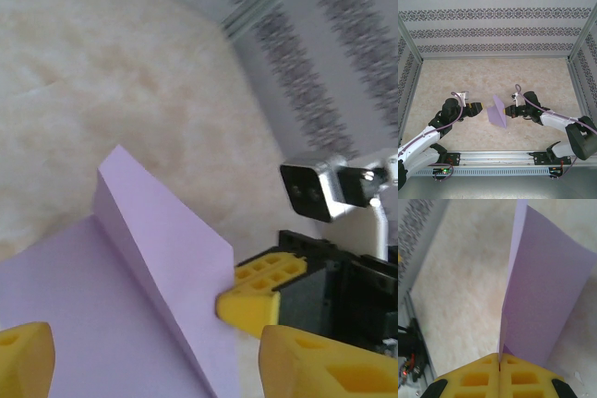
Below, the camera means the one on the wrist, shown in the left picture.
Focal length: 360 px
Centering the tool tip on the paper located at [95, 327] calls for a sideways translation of 45 millimeters left.
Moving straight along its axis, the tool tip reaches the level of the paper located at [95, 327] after 133 millimeters.
